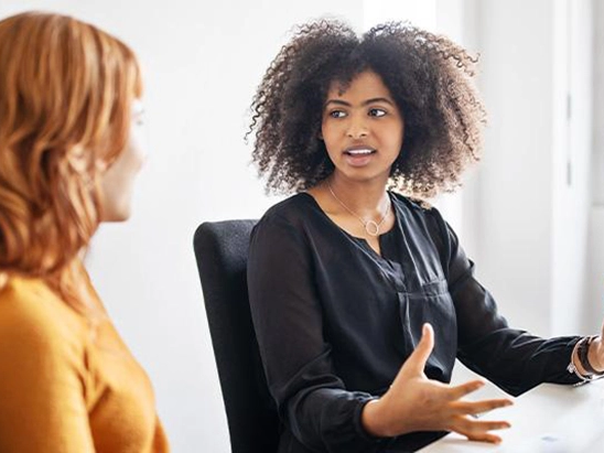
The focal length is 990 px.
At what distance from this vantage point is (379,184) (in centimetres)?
184

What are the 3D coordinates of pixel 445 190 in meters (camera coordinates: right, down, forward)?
(0.31, -0.08, 2.10)

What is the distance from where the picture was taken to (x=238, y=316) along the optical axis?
1629 mm

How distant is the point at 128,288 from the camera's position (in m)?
1.97

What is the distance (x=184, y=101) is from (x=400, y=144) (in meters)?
0.50

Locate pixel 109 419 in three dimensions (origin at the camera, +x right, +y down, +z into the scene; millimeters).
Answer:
(-196, 197, 1013)

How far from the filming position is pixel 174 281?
2.11m

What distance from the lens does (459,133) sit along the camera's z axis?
1.99 m

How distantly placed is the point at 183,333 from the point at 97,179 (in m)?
1.13

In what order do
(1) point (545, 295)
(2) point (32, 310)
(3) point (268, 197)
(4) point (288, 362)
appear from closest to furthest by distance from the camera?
1. (2) point (32, 310)
2. (4) point (288, 362)
3. (3) point (268, 197)
4. (1) point (545, 295)

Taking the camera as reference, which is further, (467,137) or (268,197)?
(268,197)

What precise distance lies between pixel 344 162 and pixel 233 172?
0.57m

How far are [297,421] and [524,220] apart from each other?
6.64 feet

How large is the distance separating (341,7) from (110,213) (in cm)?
165

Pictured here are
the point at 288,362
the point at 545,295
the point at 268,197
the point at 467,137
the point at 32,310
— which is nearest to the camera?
the point at 32,310

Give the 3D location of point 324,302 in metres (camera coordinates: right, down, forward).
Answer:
(0.04, 0.13, 1.64)

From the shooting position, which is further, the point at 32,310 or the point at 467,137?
the point at 467,137

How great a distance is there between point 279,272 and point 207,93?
27.5 inches

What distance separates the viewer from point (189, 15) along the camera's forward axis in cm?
211

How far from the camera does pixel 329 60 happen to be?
184 centimetres

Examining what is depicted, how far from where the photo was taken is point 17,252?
37.8 inches

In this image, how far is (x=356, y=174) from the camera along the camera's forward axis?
1766 mm

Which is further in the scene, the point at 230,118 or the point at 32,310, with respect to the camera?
the point at 230,118
